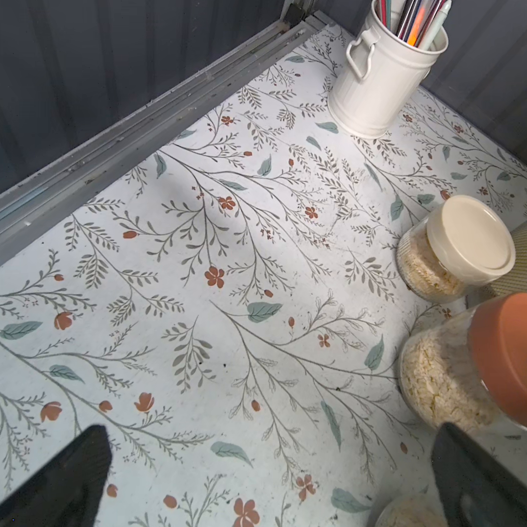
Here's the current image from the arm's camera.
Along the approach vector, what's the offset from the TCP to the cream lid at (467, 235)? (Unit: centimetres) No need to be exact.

The forward offset of the cream lid at (467, 235) from the gripper's fingertips along the approach axis is 21 cm.

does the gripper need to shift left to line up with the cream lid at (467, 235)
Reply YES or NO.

NO

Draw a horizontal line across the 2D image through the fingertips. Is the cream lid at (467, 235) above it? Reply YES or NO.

YES.

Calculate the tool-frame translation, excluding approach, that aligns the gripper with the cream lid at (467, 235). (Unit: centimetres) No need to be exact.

The alignment correction needed for the cream lid at (467, 235) in the gripper's frame is 18 cm to the right and 3 cm down.

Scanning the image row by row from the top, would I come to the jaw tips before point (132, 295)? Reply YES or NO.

NO.

